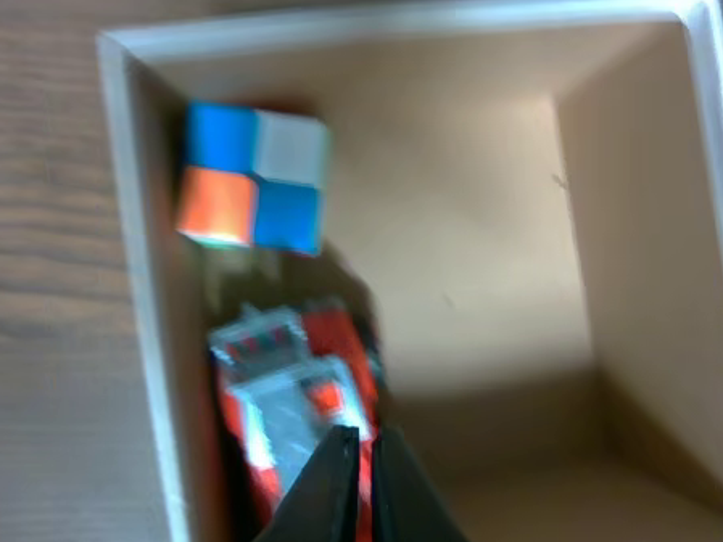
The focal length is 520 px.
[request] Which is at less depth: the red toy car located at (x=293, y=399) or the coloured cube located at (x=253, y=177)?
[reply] The red toy car is in front.
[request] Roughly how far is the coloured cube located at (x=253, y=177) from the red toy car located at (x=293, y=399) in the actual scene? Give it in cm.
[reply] Approximately 8.2 centimetres.
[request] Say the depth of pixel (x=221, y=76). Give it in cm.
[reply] The camera is 17.5 centimetres from pixel (x=221, y=76).
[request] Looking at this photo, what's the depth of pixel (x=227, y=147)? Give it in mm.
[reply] Its depth is about 189 millimetres.
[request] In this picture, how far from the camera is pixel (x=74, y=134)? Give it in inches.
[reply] I'd say 9.3 inches.
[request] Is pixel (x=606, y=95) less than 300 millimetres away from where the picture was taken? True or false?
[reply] True
